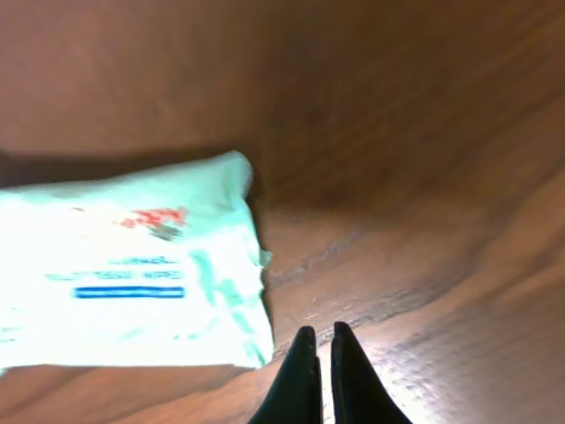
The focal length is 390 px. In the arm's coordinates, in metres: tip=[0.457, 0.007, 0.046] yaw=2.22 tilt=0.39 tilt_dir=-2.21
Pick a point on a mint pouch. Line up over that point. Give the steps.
Mint pouch: at (98, 272)
Where the gripper would land: (334, 298)
Error right in the image ~ -0.085 m
Error up in the image ~ 0.012 m
Image right, in the arm's axes = (cos(yaw), sin(yaw)) = (cos(2.22), sin(2.22)) = (-0.605, 0.797)
Image up, in the arm's axes = (-sin(yaw), cos(yaw)) = (-0.797, -0.605)
Move = error right * image right + error up * image up = -0.085 * (-0.605, 0.797) + 0.012 * (-0.797, -0.605) = (0.042, -0.075) m
Goal = tip + move = (0.457, 0.007) + (0.042, -0.075) = (0.499, -0.068) m
Distance to move = sqrt(0.042**2 + (-0.075)**2) = 0.086 m
Lined up before the move (within 0.02 m)? 0.086 >= 0.02, so no
